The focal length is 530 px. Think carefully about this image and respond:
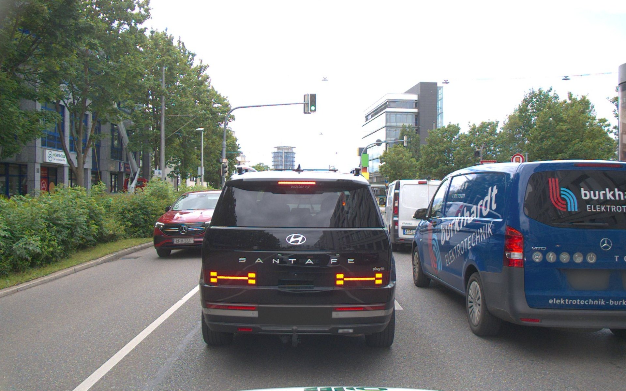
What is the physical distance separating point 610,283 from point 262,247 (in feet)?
10.9

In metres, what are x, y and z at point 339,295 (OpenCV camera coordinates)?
(0.18, 0.83, 4.42)

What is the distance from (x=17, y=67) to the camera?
1998 cm

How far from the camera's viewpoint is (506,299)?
204 inches

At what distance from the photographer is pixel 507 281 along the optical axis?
5140 mm

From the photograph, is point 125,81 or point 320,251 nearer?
point 320,251

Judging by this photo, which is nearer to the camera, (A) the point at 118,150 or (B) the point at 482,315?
(B) the point at 482,315

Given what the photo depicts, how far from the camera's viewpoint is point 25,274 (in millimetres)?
9919

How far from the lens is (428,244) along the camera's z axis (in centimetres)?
840

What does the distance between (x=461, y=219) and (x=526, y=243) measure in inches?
66.0

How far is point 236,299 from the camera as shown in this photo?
432 centimetres

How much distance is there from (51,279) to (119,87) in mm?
20210

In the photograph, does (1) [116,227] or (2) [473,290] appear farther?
(1) [116,227]

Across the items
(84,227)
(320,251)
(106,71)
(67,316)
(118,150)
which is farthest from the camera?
(118,150)

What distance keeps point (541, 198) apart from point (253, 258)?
280 cm

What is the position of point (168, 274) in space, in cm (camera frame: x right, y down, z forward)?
(-293, 152, 1030)

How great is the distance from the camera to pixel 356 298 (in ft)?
14.2

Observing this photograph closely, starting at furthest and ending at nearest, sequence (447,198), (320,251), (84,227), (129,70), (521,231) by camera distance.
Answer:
(129,70)
(84,227)
(447,198)
(521,231)
(320,251)

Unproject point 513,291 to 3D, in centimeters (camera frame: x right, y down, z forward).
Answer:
(186, 90, 500)

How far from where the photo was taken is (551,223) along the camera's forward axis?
4964 mm

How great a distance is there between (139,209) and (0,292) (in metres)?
8.40

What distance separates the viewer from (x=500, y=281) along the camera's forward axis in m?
5.31

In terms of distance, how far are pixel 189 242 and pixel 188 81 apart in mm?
37035
